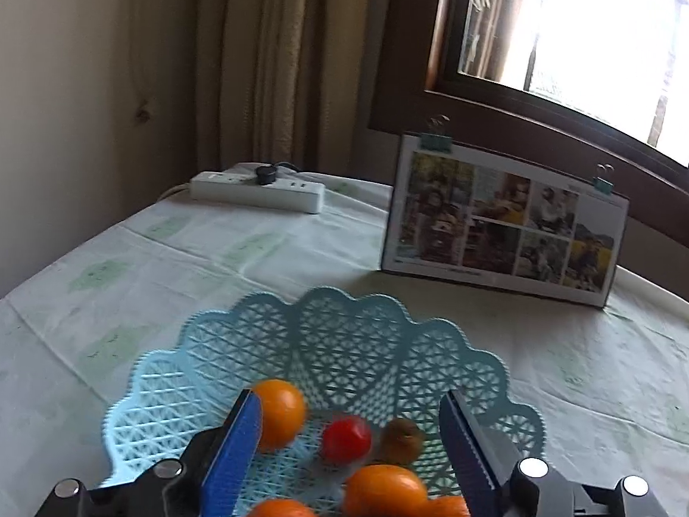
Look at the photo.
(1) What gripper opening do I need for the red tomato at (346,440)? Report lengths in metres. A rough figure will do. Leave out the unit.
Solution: 0.03
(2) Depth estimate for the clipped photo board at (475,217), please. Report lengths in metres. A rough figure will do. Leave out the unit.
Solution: 0.35
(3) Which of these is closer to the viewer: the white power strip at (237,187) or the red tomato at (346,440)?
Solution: red tomato
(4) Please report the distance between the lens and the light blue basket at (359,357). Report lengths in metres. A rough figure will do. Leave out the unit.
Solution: 0.24
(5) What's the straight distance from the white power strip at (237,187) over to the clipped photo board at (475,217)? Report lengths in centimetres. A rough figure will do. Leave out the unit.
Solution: 30
